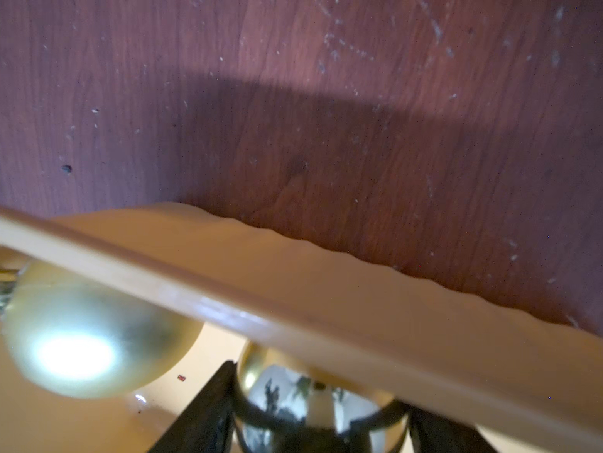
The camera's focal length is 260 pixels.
Query: How far apart are the jaw tips and the gold ball located at <84, 334>?
1) 36.7 cm
2) 21.5 cm
3) 7.3 cm
4) 12.6 cm
Result: 3
